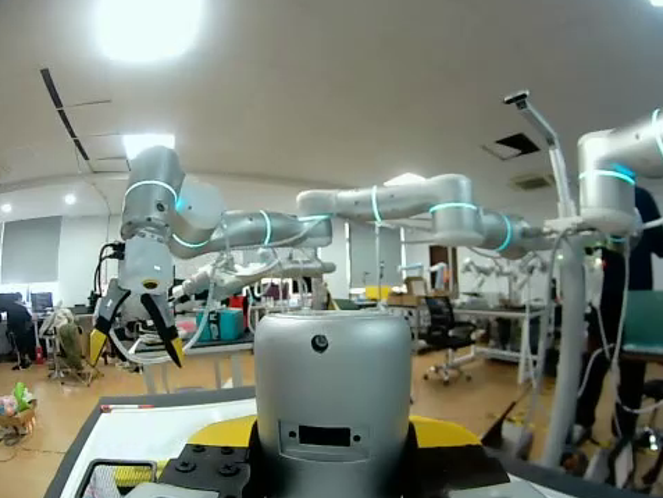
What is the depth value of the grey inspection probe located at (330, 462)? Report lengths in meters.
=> 0.064
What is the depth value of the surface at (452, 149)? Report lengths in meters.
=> 3.180
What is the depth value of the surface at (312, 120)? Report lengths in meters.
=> 2.733
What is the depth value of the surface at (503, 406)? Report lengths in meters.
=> 1.846
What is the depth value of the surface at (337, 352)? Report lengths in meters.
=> 0.071
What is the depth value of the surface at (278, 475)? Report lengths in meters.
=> 0.067
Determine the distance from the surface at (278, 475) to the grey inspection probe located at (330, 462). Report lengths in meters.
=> 0.019
